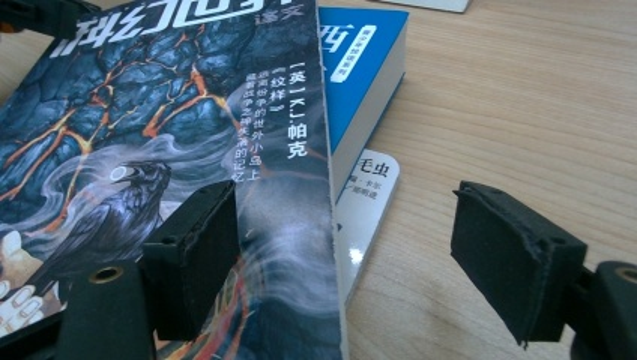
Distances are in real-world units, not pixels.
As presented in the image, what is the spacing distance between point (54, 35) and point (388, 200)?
0.232 meters

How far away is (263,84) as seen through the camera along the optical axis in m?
0.148

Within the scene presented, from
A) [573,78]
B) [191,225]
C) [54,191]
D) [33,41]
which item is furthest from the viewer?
[33,41]

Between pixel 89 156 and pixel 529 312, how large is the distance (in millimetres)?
157

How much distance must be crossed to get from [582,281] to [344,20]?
160mm

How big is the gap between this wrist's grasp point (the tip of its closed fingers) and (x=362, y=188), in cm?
4.5

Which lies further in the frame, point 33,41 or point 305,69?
point 33,41

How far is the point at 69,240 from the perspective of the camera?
100 millimetres

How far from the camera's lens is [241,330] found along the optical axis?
7.5 centimetres

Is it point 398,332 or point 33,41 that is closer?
point 398,332

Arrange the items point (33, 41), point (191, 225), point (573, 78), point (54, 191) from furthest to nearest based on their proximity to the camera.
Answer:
point (33, 41) → point (573, 78) → point (54, 191) → point (191, 225)

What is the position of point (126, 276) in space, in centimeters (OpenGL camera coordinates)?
(-3.4, -1.8, -5.8)

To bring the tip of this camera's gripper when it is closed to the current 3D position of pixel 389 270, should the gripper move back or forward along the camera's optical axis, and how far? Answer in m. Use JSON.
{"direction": "forward", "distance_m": 0.031}

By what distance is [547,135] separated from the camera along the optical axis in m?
0.163

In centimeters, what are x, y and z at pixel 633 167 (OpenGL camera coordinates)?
(14.2, 0.6, -14.6)

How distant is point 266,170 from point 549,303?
7.7 cm

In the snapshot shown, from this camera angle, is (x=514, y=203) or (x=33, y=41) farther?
(x=33, y=41)

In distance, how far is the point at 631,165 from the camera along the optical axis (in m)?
0.147

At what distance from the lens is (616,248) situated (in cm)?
13.0

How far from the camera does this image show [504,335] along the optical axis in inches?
4.79

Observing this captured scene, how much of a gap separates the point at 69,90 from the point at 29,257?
0.382 ft

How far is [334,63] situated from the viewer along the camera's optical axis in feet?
0.519

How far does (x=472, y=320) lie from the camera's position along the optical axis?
126 mm

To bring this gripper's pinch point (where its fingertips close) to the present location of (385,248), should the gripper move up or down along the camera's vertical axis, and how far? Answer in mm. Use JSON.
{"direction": "down", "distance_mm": 25}

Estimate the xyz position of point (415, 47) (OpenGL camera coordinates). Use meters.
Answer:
(0.066, 0.090, -0.220)

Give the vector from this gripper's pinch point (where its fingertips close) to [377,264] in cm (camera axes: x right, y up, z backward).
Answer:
(1.8, -3.1, -3.3)

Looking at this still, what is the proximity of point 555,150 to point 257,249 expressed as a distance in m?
0.154
